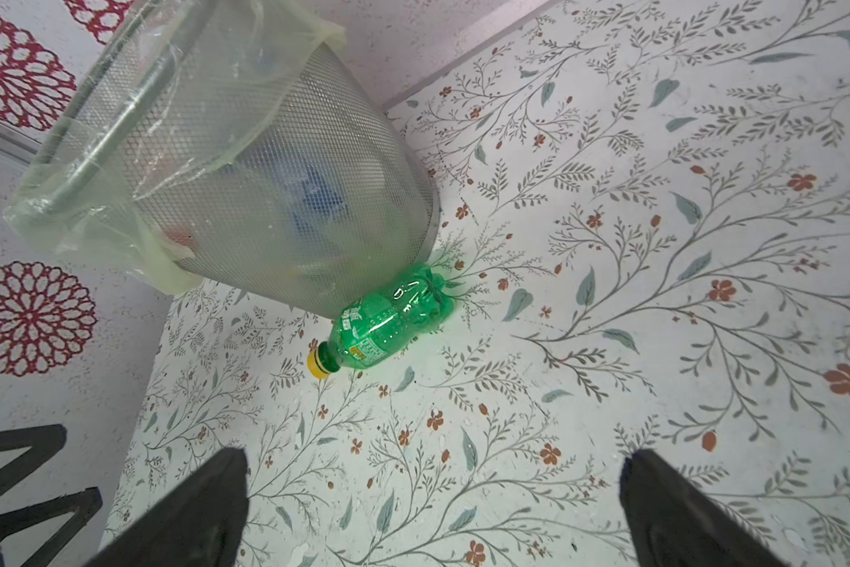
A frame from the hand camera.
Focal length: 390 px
- how far from the green bottle at (x=404, y=309) are the gripper tips right now
(Unit: m)
- About 0.267m from the green bottle at (x=404, y=309).
